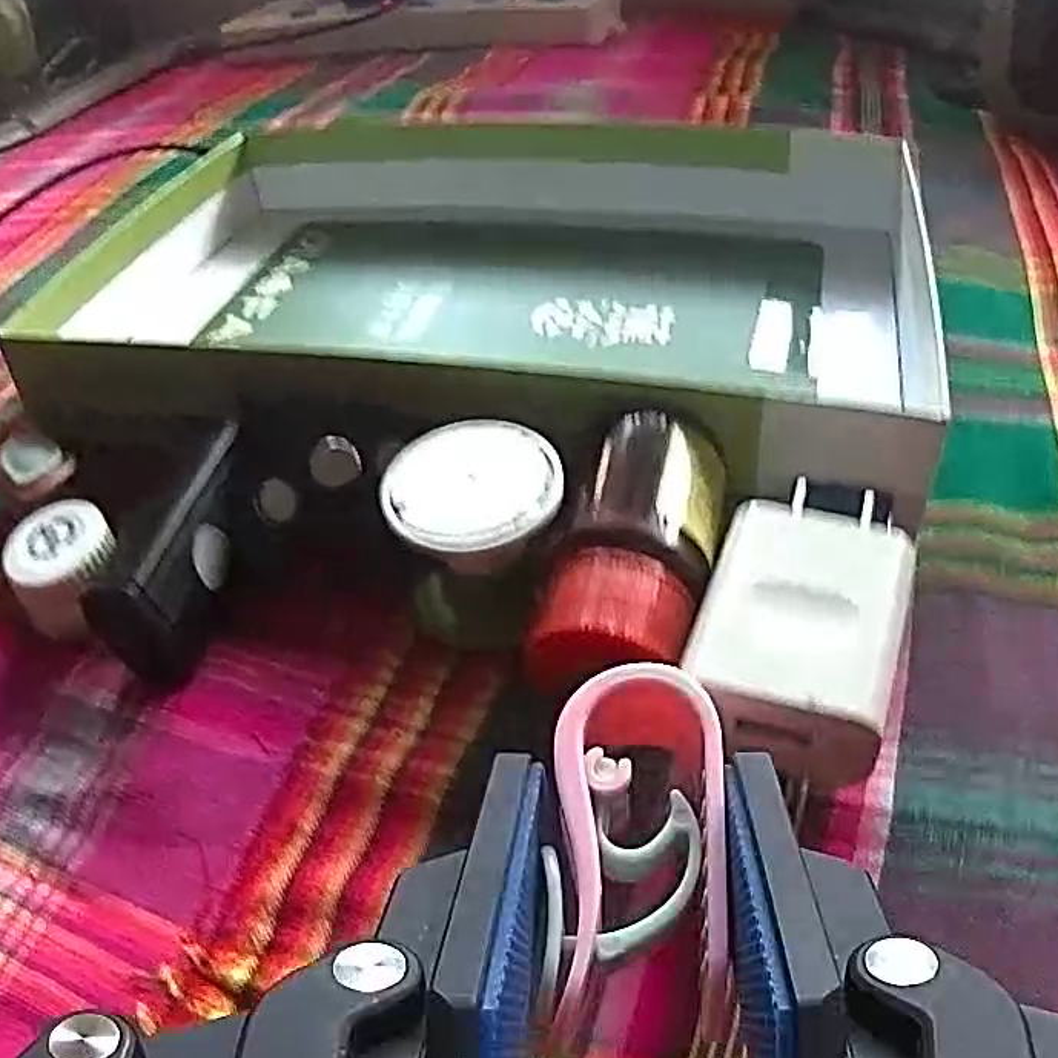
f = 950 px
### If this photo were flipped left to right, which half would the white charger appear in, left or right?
Left

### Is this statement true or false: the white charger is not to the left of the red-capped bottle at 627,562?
True

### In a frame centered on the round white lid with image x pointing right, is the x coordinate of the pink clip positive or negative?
Positive

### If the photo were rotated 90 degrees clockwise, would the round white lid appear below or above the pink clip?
Above

